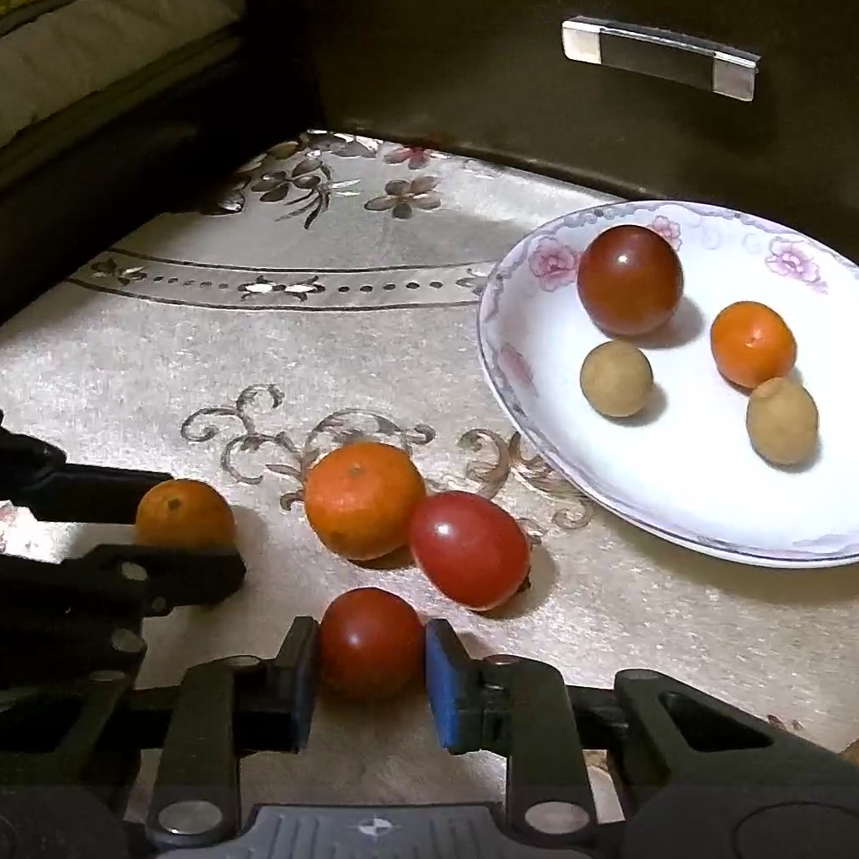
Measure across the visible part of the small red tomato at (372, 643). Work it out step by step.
Actual span ≈ 2.5 cm
Edges: (372, 587), (372, 704)
Span in pixels = 704 − 587 = 117 px
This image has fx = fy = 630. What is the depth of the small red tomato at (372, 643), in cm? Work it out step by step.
Distance = focal length × actual span ÷ span in pixels = 630 × 2.5 ÷ 117 = 13.5 cm
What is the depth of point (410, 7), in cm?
26.7
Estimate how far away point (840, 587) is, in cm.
15.3
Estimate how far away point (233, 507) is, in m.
0.20
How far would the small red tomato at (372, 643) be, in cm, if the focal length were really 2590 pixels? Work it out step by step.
Distance = focal length × actual span ÷ span in pixels = 2590 × 2.5 ÷ 117 = 55.3 cm
